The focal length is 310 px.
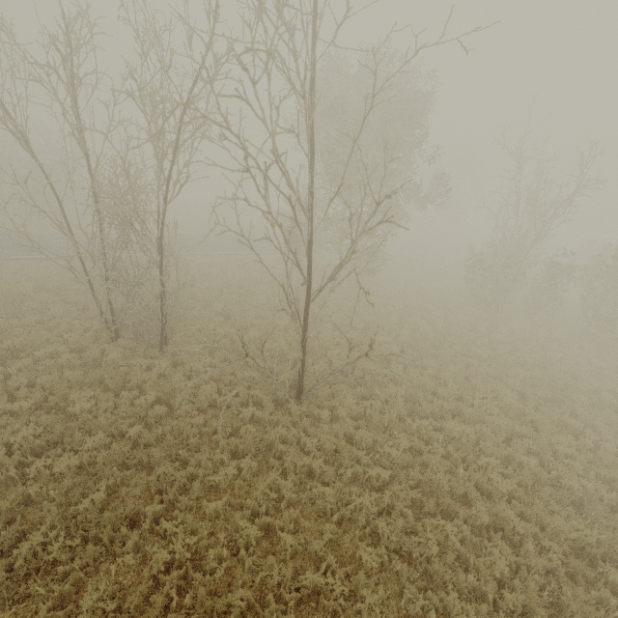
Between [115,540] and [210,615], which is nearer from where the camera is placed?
[210,615]

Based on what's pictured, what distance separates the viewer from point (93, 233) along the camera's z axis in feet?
34.5

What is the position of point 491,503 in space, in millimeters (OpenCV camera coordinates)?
(4240, 4509, 7160)

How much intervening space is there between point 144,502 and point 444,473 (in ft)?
24.4

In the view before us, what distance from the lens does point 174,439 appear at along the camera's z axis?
7809mm

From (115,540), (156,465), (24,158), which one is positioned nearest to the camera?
(115,540)

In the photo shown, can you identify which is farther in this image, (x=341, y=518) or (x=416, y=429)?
(x=416, y=429)

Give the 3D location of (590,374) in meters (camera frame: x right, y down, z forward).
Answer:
(12.41, 2.87, 13.62)

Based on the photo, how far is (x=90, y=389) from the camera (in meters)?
9.40

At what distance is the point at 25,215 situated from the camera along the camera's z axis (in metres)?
28.8

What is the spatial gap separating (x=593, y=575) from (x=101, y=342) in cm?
1549

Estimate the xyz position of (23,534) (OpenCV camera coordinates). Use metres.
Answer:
(-5.47, 4.32, 5.93)

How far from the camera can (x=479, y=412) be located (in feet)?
34.9

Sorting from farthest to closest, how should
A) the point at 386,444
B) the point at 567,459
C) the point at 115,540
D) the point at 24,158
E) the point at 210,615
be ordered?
the point at 24,158 > the point at 567,459 > the point at 386,444 > the point at 115,540 > the point at 210,615

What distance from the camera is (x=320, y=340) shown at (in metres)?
13.9

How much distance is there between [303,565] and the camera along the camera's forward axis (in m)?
5.96

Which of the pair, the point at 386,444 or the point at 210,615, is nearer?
the point at 210,615

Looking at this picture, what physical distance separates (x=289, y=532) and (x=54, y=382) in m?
7.99

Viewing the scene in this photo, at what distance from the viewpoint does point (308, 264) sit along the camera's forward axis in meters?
8.30

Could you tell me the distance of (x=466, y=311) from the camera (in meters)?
19.5

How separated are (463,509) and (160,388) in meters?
8.73

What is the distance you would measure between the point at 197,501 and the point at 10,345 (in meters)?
9.08
